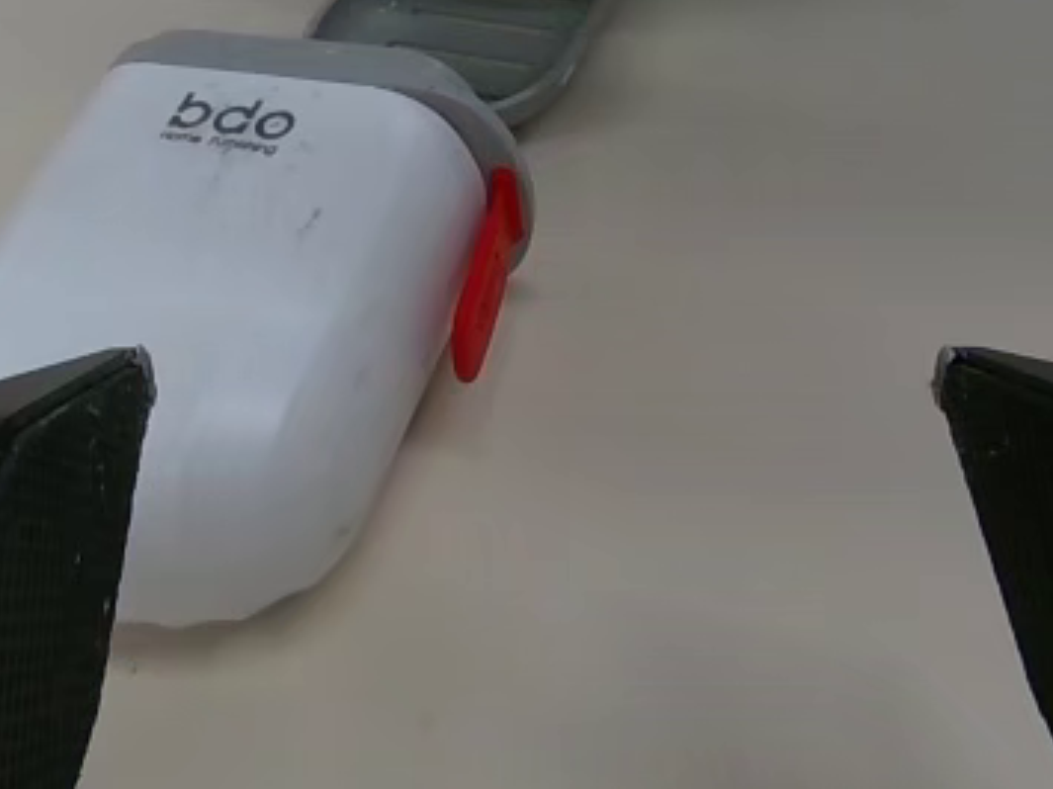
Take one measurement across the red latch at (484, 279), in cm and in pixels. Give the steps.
True size ≈ 3.4 cm
Opposite edges: (457, 376), (515, 174)
Size in the image = √((515 - 457)² + (376 - 174)²) = 210 px
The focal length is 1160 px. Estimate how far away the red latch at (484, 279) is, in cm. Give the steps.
Distance = focal length · true size / size in the image = 1160 · 3.4 / 210 = 18.8 cm
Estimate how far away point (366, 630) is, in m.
0.15
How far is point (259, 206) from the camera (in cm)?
16.3
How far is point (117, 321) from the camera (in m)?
0.15
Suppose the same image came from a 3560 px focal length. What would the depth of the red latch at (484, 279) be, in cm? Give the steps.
Distance = focal length · true size / size in the image = 3560 · 3.4 / 210 = 57.6 cm
